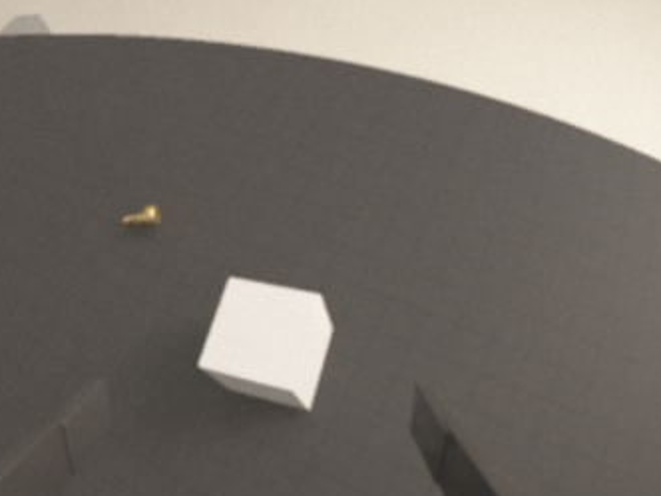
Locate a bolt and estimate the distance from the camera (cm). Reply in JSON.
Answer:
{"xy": [148, 218], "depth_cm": 35.1}

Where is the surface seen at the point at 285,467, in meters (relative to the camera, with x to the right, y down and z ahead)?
(-0.025, 0.128, 0.263)

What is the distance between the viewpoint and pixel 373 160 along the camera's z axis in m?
0.365

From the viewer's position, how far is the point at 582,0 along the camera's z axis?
5.940ft

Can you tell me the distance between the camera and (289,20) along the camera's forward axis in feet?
6.233

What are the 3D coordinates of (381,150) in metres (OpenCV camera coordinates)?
(0.040, -0.076, 0.369)

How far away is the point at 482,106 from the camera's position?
1.252ft

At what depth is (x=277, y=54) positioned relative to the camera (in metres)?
0.446

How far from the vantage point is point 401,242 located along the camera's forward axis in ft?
1.076

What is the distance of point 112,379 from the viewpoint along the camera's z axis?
0.994 ft

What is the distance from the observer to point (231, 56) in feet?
1.496

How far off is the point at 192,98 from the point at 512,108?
28.7 cm

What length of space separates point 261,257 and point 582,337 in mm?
223

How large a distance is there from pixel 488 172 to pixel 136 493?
1.091 ft

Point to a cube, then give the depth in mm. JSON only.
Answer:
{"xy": [267, 341], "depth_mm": 247}

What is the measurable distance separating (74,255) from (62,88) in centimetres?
25.3
